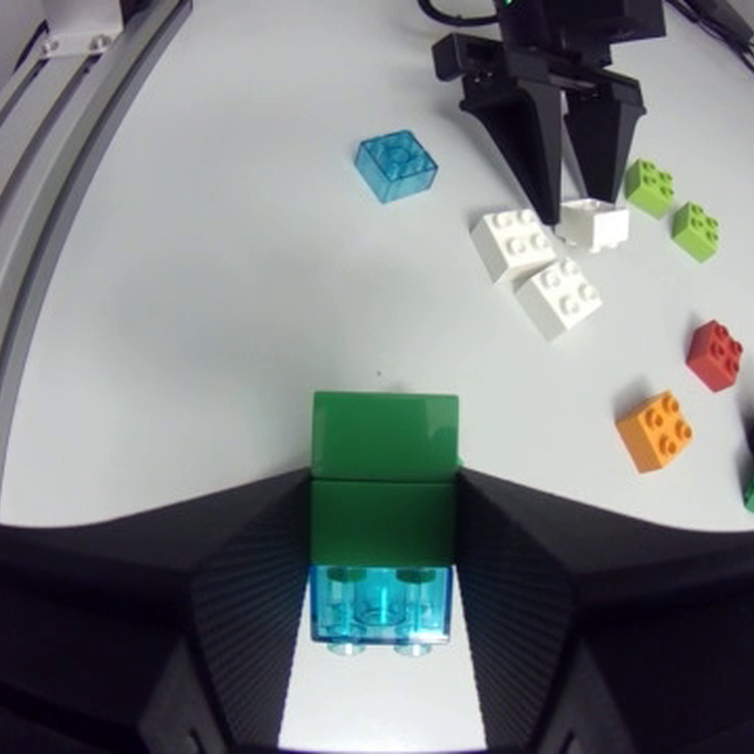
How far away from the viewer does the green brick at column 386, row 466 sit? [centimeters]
It's 9.9 cm away.
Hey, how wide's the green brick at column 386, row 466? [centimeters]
Approximately 1.8 cm.
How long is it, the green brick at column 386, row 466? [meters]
Looks like 0.031 m.
